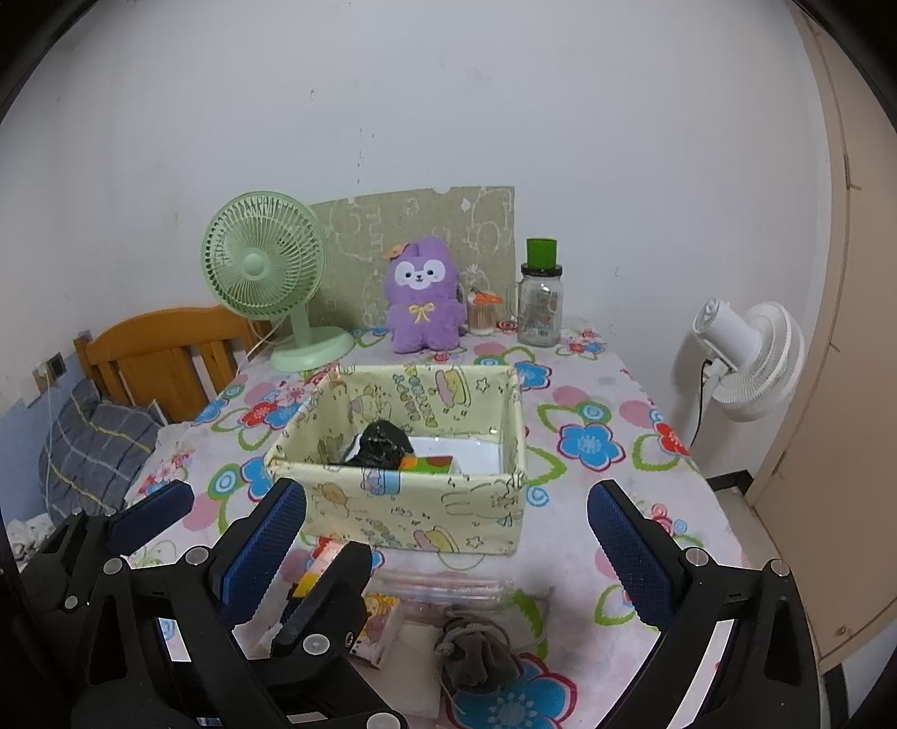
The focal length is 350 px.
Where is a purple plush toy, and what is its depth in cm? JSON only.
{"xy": [425, 314], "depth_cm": 57.6}
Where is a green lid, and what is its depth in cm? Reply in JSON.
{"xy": [540, 249], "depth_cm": 51.4}
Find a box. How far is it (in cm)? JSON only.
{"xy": [431, 512], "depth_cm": 23.1}
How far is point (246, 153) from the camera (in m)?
0.524
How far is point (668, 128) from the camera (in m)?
0.467
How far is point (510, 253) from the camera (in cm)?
64.6
